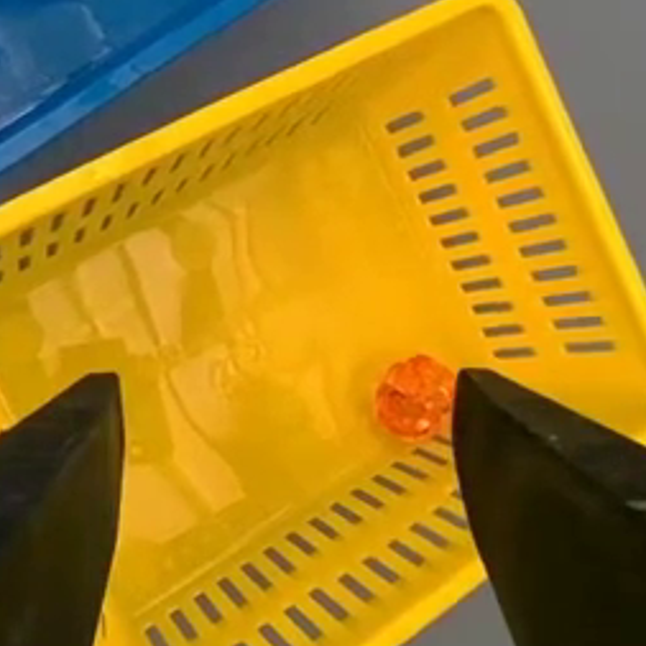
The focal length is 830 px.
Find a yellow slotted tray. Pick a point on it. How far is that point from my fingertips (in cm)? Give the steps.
Where the fingertips would meet: pixel (286, 424), depth ≈ 10.9 cm
Yellow slotted tray: pixel (264, 340), depth ≈ 22.2 cm
Forward = object depth − fingertip depth = 22.2 − 10.9 = 11.3 cm
Right of the fingertips ≈ 0.5 cm
Down from the fingertips ≈ -0.3 cm
Distance = √(forward² + right² + down²) = √(11.3² + 0.5² + (-0.3)²) = 11.3 cm
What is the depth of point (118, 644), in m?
0.188
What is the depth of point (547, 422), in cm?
8.7
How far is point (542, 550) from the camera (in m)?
0.083
